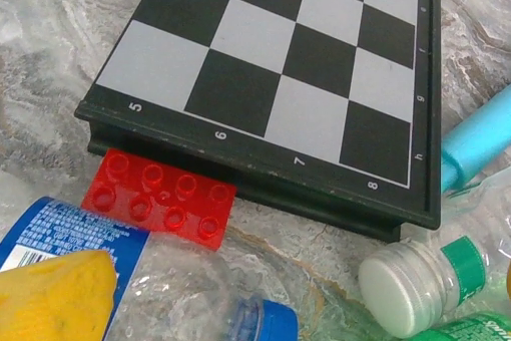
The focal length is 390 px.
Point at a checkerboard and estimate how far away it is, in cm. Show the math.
Location: (275, 54)
Edge pixels: (107, 60), (437, 60)
Apparent size = 437 - 107 = 330 px
Real size ~ 19.2 cm
Depth = focal length * real size / apparent size = 390 * 19.2 / 330 = 22.7 cm
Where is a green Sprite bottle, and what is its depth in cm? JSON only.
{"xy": [482, 337], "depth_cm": 17.0}
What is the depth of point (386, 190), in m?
0.200
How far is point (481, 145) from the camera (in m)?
0.251
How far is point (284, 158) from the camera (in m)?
0.188
